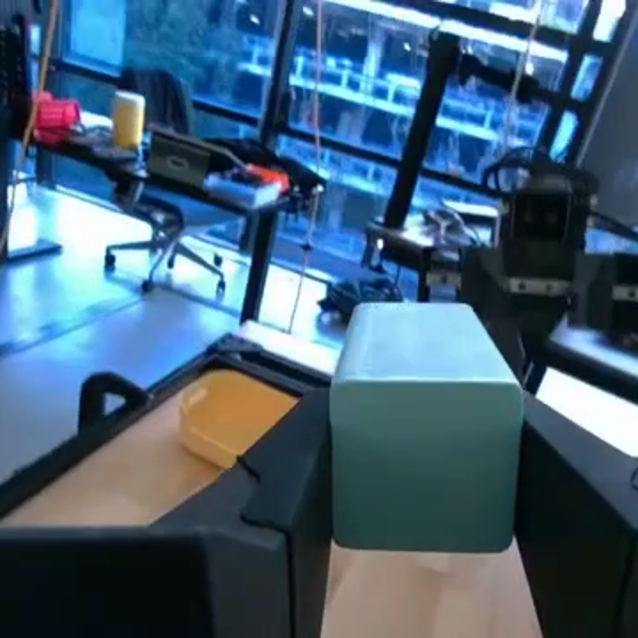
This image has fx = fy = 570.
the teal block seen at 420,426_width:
3 centimetres.
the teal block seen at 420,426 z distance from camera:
9 centimetres.
